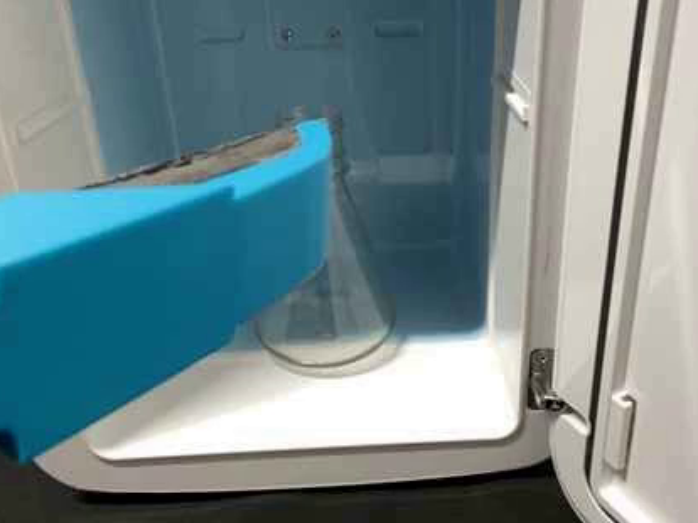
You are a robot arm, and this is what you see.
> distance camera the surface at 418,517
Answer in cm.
It's 35.5 centimetres away.
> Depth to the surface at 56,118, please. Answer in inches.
The depth is 13.5 inches.
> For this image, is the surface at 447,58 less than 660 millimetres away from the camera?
Yes.
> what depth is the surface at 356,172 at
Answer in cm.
Roughly 50.5 centimetres from the viewpoint.
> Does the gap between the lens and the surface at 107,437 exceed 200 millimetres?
Yes.
